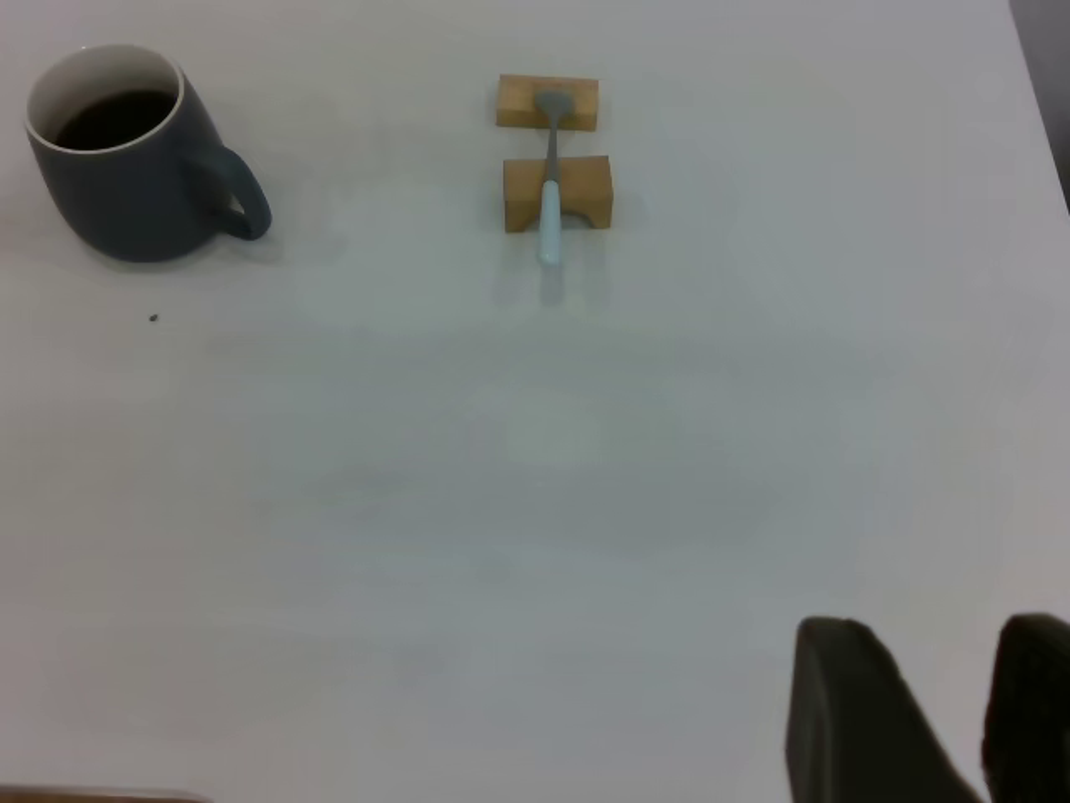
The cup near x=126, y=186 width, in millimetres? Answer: Approximately 95 millimetres.
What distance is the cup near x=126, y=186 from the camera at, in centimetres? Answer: 51.7 centimetres or so.
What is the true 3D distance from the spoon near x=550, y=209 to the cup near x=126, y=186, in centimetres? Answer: Approximately 21.9 centimetres.
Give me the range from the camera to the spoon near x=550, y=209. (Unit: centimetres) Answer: Somewhere near 55.6 centimetres.
